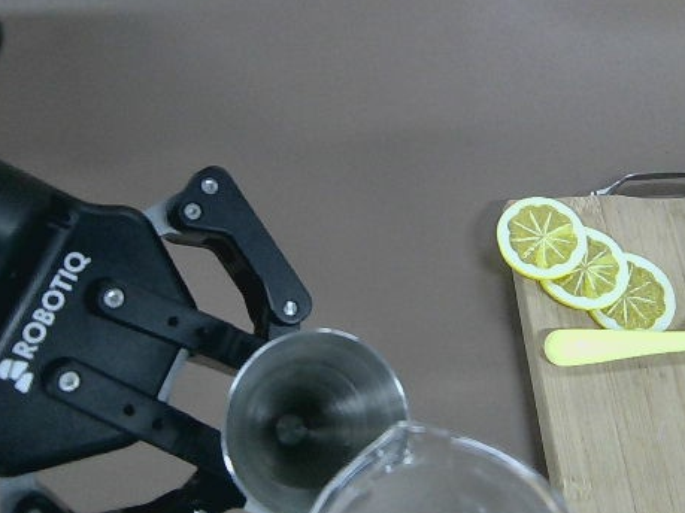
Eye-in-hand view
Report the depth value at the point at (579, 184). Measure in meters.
Maybe 0.487 m.

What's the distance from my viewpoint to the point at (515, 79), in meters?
About 0.517 m.

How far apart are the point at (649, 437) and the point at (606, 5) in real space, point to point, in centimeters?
approx 34.5 cm

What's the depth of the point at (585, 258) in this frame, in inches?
That's 17.3 in.

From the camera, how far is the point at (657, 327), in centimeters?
About 42.9 cm from the camera.

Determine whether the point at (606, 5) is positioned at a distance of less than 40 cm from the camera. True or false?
False

